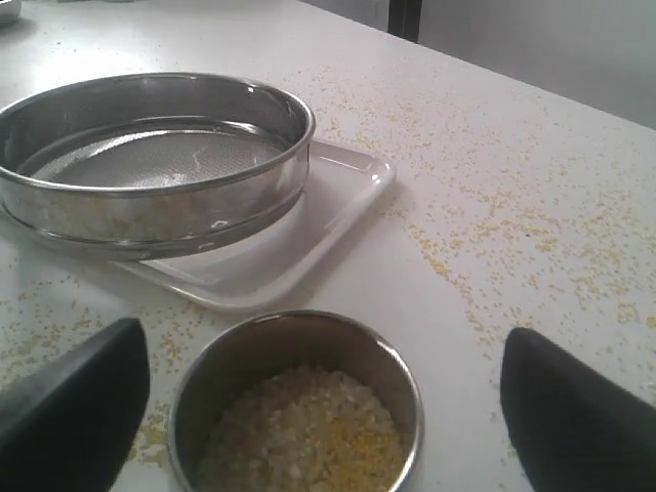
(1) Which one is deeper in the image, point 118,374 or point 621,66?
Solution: That would be point 621,66.
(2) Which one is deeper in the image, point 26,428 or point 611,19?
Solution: That would be point 611,19.
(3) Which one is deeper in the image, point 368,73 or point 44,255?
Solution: That would be point 368,73.
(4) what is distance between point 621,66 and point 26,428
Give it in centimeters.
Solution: About 96.6 centimeters, straight-line.
